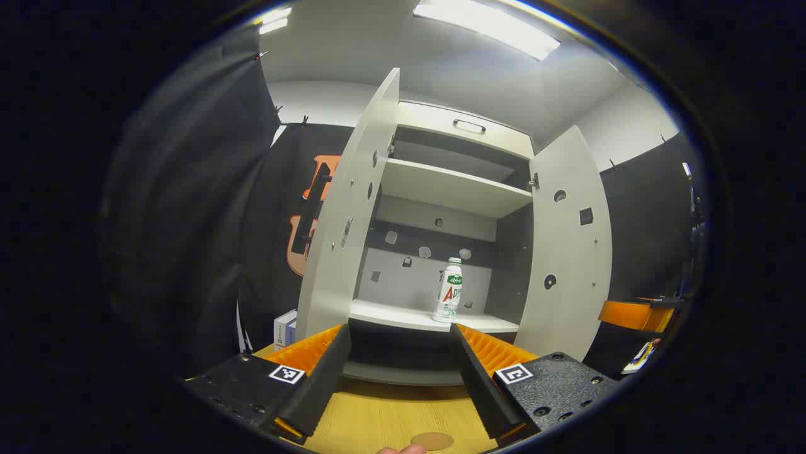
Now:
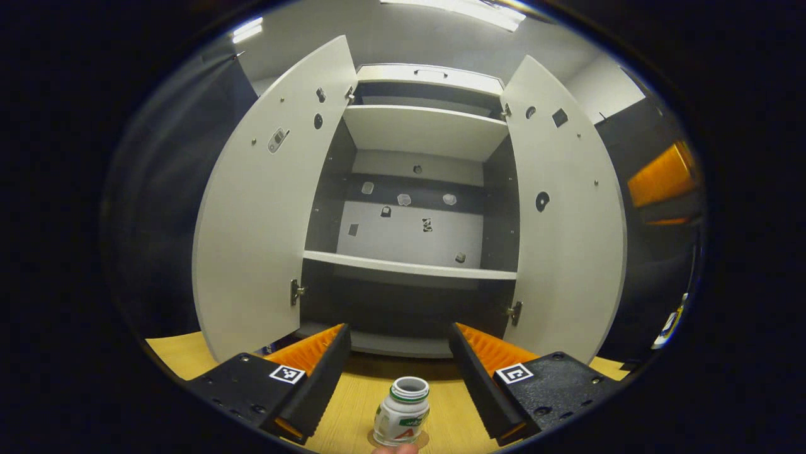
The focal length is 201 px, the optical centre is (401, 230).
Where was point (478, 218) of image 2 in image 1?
[487, 271]
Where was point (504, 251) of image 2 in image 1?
[509, 306]
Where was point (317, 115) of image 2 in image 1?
[370, 183]
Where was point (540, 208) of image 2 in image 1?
[547, 286]
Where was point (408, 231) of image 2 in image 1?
[426, 280]
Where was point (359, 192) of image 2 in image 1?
[383, 240]
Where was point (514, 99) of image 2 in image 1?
[545, 174]
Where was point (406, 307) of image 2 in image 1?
[418, 345]
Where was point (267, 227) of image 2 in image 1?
[335, 313]
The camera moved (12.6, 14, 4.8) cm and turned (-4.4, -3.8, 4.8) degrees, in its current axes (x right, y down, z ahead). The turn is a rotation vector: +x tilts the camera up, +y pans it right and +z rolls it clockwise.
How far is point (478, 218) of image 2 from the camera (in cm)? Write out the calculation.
Same point in image 1: (487, 271)
Lens distortion: too large to triangulate
Depth ≈ 66.1 cm
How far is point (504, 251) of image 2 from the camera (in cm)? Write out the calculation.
Same point in image 1: (509, 306)
Lens distortion: too large to triangulate
Depth ≈ 47.5 cm
